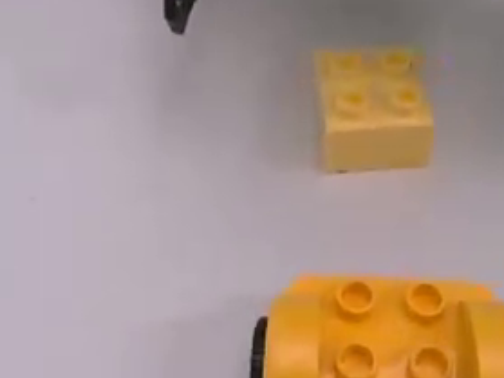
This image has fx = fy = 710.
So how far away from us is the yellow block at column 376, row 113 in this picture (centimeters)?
20.7 cm
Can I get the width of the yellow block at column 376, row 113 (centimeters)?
3.3 cm
